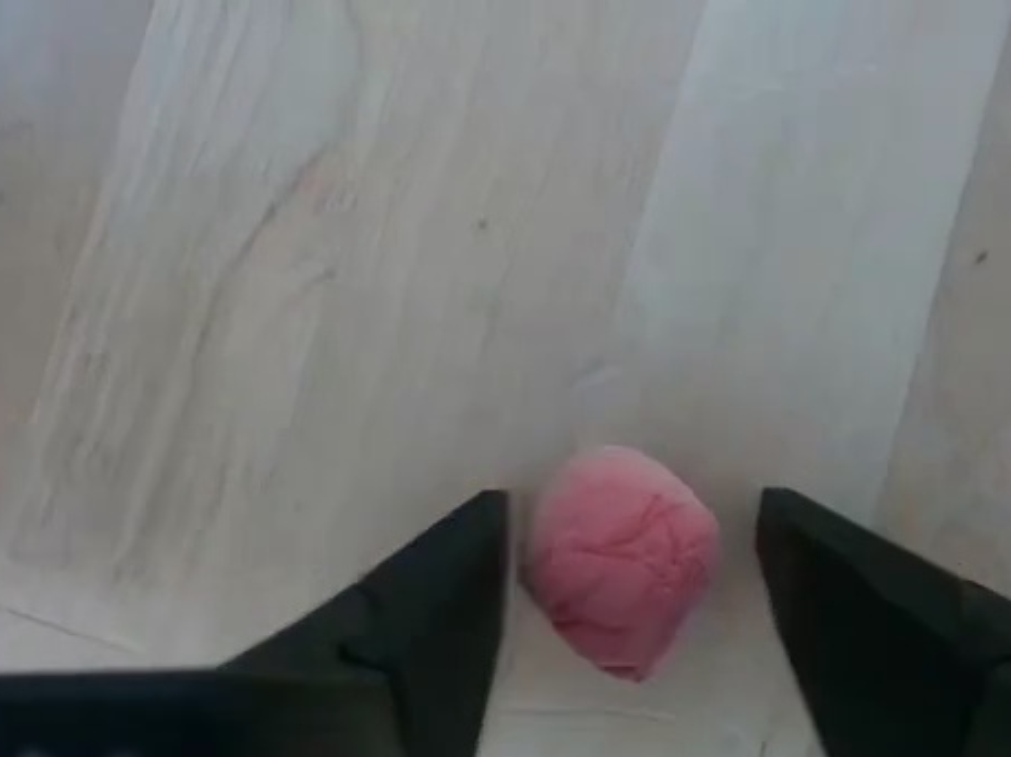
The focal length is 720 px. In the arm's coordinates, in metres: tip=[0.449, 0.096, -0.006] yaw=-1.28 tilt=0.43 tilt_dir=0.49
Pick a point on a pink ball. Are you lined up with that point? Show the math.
Pink ball: pixel (621, 552)
Spot straight below the gripper: (641, 528)
Gap right in the picture ≈ -0.002 m
Gap up in the picture ≈ 0.000 m
Picture right, in the arm's axes = (cos(yaw), sin(yaw)) = (cos(-1.28), sin(-1.28)) = (0.287, -0.958)
Picture up, in the arm's axes = (-sin(yaw), cos(yaw)) = (0.958, 0.287)
Move = gap right × picture right + gap up × picture up = -0.002 × (0.287, -0.958) + 0.000 × (0.958, 0.287) = (-0.001, 0.002) m
Goal = tip + move = (0.449, 0.096) + (-0.001, 0.002) = (0.448, 0.098) m
Distance to move = √((-0.001)² + 0.002²) = 0.002 m
Lined up (within 0.02 m)? 0.002 < 0.02, so yes
